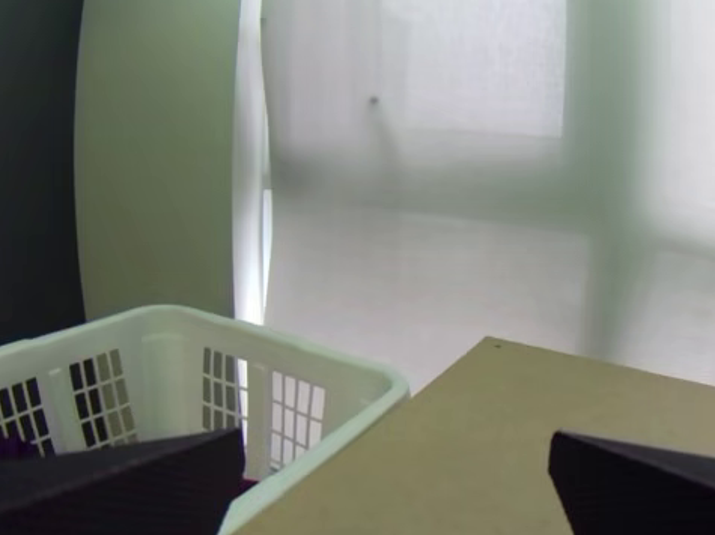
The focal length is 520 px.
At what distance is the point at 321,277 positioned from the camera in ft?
2.515

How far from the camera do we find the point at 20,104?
91.6cm

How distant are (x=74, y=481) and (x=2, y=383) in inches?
22.56

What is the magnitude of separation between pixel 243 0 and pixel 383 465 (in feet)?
2.392

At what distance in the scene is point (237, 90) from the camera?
78.1cm

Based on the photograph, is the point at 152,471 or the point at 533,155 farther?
the point at 533,155

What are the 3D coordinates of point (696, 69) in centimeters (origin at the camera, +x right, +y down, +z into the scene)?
(37.1, -23.2, 46.1)

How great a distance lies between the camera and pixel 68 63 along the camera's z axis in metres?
0.995

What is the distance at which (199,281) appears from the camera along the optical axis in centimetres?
89.9

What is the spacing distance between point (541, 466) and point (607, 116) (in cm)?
40.1

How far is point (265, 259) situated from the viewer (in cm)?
82.1

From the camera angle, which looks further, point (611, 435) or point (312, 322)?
point (312, 322)

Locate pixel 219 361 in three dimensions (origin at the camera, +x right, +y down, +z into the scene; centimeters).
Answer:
(-18.2, 12.0, 65.3)

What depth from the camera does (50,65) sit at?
0.955 meters

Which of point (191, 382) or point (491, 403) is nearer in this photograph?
point (491, 403)

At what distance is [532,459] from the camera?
1.131 feet

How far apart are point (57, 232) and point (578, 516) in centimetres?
123.2

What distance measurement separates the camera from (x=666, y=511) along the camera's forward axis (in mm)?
59

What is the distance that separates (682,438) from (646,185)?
11.45 inches

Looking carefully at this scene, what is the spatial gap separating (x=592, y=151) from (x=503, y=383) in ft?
0.945

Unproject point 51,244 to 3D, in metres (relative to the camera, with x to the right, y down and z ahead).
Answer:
(-0.706, -0.067, 1.052)

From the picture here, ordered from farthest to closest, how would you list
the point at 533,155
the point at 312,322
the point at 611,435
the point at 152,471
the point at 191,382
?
the point at 312,322 → the point at 191,382 → the point at 533,155 → the point at 611,435 → the point at 152,471

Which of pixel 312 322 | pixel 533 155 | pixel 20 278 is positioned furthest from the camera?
pixel 20 278
